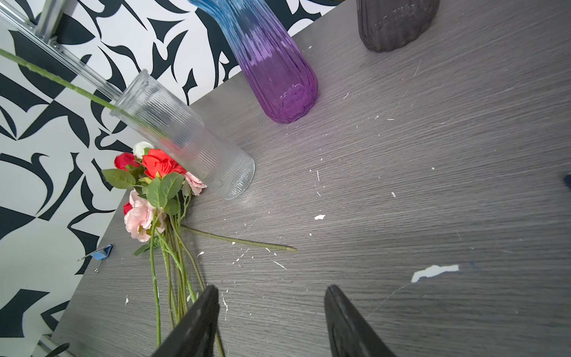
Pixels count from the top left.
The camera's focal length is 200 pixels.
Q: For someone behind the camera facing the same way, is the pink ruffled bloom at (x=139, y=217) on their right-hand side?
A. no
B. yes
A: A
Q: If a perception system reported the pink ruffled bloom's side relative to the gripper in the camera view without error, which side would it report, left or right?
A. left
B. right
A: A
